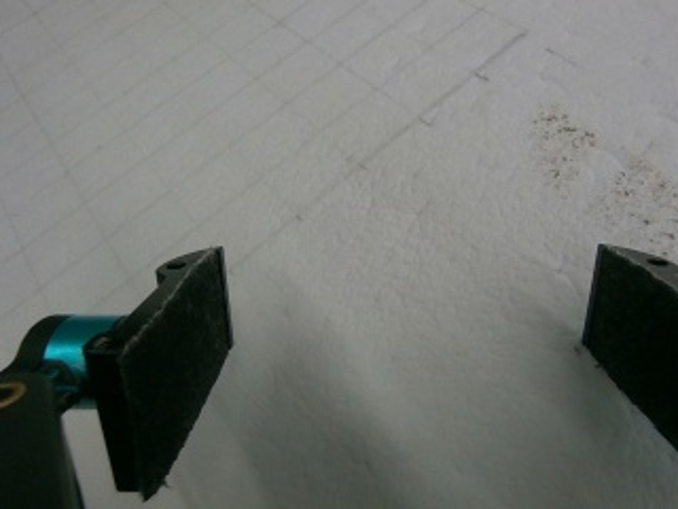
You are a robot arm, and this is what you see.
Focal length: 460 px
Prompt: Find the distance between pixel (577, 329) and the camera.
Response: 98 millimeters.

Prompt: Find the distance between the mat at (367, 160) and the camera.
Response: 135 millimeters.

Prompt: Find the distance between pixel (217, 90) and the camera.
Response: 166 millimeters.

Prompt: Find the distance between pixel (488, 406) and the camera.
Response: 95 millimeters.

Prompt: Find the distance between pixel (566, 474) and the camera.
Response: 86 millimeters.

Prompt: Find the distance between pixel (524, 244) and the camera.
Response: 110 millimeters.

